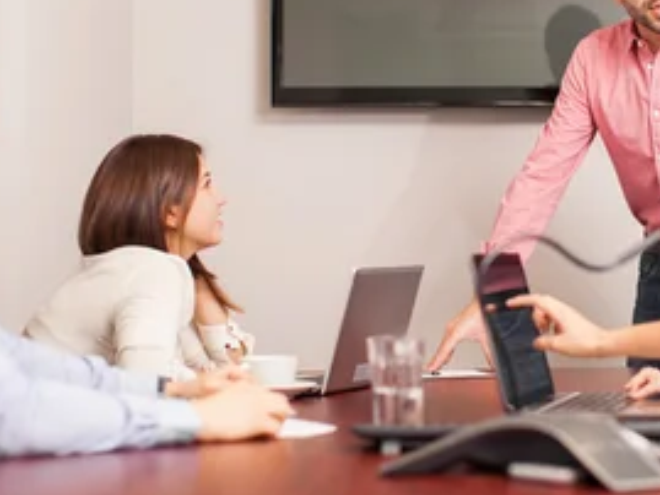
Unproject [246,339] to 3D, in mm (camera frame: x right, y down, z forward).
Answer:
(-156, 173, 3148)

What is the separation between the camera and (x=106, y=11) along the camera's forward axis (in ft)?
13.9

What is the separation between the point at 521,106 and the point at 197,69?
852 mm

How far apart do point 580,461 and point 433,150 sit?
109 inches

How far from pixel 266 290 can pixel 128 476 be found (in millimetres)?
2634

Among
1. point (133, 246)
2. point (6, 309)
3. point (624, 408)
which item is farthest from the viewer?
point (6, 309)

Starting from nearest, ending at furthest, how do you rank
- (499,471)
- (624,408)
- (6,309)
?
1. (499,471)
2. (624,408)
3. (6,309)

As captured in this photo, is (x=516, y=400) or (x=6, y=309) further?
(x=6, y=309)

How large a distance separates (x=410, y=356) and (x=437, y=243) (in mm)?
2282

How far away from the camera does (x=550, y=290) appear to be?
4.31 m

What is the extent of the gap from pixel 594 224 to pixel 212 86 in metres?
1.06

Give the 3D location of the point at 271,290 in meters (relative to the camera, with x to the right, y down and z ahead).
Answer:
(-0.15, 0.11, 4.35)

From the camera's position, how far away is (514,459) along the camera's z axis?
1653 mm

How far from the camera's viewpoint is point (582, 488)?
155 cm

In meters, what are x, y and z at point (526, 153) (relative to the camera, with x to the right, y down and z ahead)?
(0.51, -0.25, 4.29)

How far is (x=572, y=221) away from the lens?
426 cm

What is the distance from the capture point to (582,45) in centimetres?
374

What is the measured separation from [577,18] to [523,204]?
0.78 m

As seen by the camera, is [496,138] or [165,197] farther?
[496,138]

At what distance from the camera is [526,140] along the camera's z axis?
14.1 feet

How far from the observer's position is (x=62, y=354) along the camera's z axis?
2219 millimetres

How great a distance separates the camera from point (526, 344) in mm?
2303
